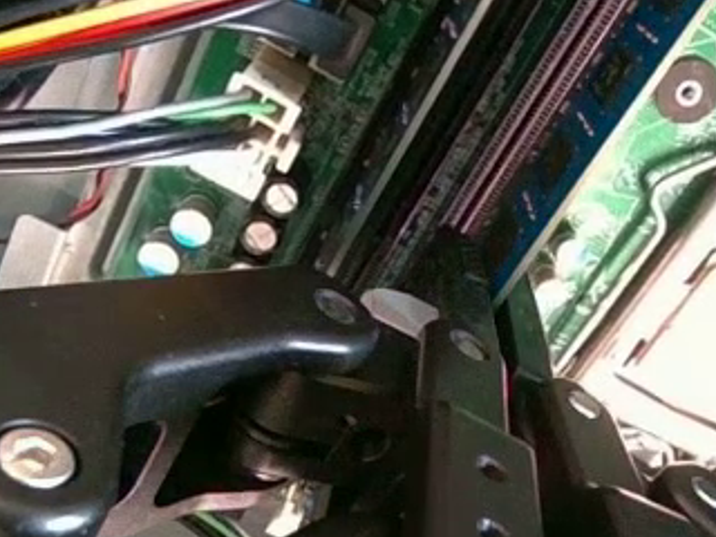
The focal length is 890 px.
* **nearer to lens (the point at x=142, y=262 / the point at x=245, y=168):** The point at x=245, y=168
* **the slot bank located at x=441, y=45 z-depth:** 0.15 m
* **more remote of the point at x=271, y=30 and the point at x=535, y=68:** The point at x=535, y=68
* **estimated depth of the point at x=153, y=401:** 0.09 m
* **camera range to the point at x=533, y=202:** 0.16 m
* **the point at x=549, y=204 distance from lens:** 0.15 m
